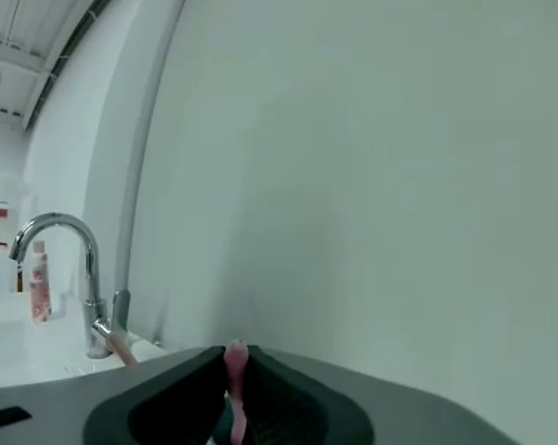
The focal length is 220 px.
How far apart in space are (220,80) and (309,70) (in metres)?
0.24

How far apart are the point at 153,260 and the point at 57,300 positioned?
0.34 metres

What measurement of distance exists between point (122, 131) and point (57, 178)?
0.38 meters

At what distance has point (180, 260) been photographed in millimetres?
484

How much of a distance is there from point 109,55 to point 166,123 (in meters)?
0.41

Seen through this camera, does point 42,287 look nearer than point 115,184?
Yes

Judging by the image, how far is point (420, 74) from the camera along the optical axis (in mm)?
331

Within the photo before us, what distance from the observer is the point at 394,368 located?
292mm

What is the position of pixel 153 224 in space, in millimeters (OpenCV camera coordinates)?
(-335, 3, 541)

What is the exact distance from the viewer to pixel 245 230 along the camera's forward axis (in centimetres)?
42.5

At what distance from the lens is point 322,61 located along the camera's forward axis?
40.7 cm

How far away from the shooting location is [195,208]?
1.592ft

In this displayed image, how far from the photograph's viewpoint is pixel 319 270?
36.1 centimetres

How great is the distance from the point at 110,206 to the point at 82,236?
0.32 metres

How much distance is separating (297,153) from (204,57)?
470 mm

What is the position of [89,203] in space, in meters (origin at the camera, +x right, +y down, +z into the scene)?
(-0.517, -0.059, 0.484)

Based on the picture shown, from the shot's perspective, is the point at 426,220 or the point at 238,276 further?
the point at 238,276

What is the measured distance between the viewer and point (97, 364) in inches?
10.37

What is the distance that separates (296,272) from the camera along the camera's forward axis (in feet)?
1.23

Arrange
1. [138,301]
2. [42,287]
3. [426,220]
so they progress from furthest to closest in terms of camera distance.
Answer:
[138,301], [42,287], [426,220]

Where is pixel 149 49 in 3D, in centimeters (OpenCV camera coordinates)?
(-44.0, -64.7, 61.8)

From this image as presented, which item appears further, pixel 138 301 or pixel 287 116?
pixel 138 301

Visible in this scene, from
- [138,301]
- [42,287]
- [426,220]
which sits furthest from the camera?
[138,301]
